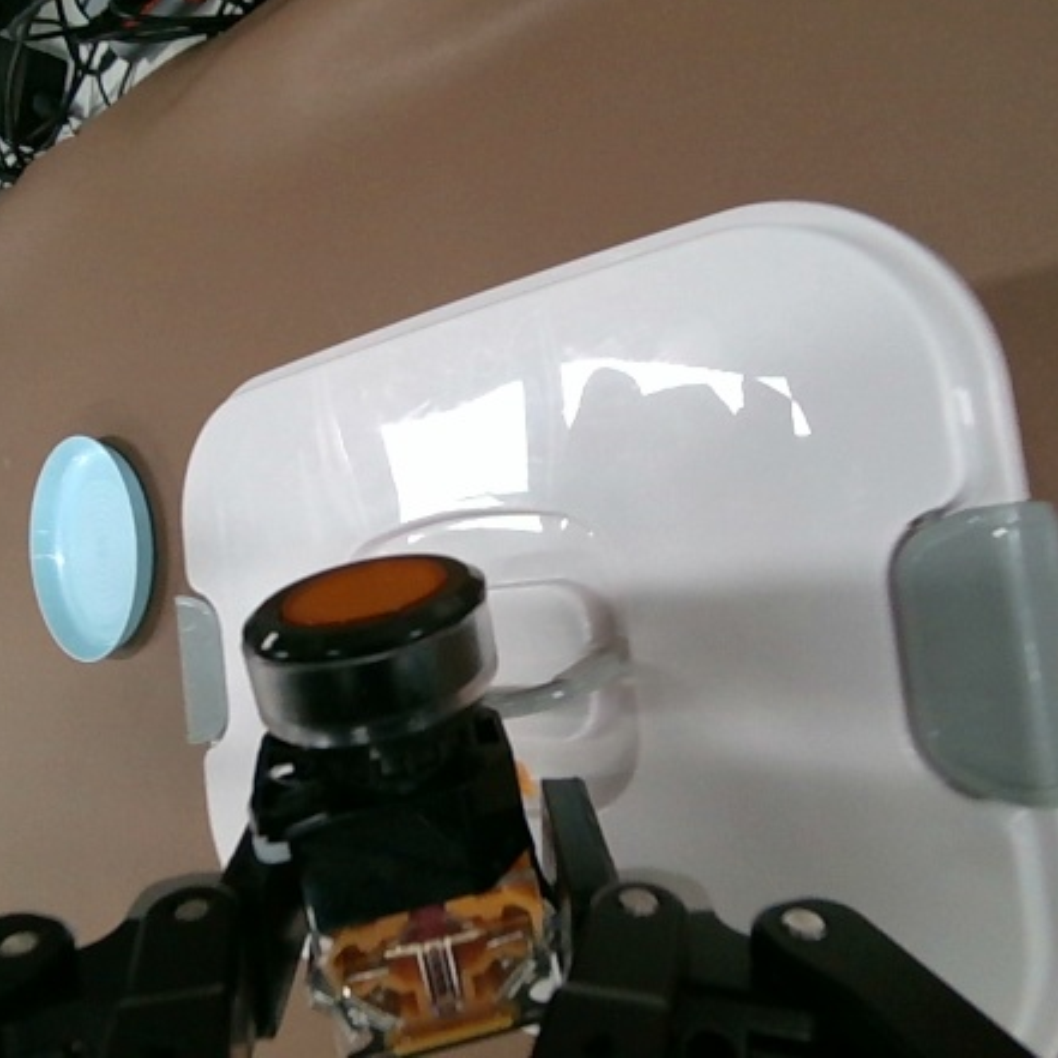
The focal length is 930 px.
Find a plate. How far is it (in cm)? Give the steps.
Position in the image: (92, 531)
Opposite edges: (91, 440), (91, 660)
Span in the image = 660 - 440 = 220 px
Physical span ≈ 18.5 cm
Depth = focal length · physical span / span in the image = 930 · 18.5 / 220 = 78.2 cm
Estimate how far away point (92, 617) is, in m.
0.784
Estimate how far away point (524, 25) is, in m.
0.480
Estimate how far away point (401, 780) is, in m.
0.125
